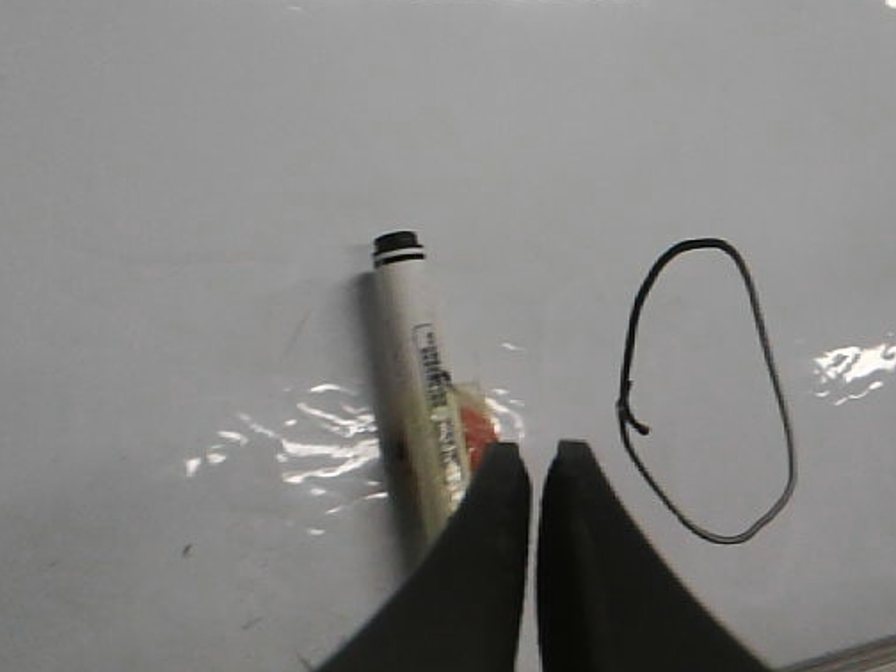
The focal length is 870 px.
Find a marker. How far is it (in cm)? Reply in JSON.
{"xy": [425, 399], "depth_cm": 24.8}
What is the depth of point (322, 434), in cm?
25.3
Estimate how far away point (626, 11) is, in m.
0.318
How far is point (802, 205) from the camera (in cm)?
33.5
